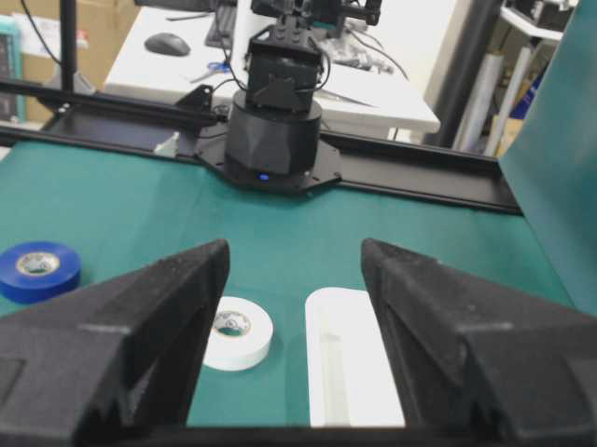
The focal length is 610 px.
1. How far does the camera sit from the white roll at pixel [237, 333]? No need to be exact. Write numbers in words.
Fifty-five centimetres
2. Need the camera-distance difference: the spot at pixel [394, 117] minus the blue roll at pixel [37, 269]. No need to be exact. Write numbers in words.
Seventy-five centimetres
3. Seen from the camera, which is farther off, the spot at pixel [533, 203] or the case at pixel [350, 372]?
The spot at pixel [533, 203]
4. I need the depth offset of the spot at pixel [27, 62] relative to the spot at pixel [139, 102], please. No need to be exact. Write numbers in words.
One hundred twenty-six centimetres
